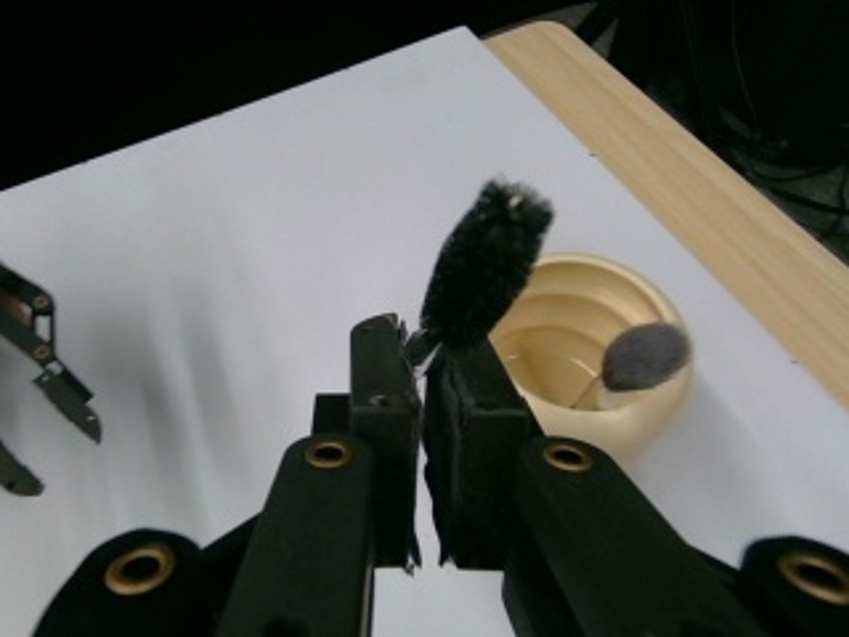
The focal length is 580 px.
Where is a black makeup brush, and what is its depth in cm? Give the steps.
Location: (646, 356)
Edges: (617, 338), (637, 387)
Size in the image = sqrt((637 - 617)^2 + (387 - 338)^2) = 53 px
True size: about 1.7 cm
Distance from the camera = focal length * true size / size in the image = 580 * 1.7 / 53 = 18.6 cm
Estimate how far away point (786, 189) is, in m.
1.280
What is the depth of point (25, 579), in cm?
32.5
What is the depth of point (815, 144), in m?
1.233
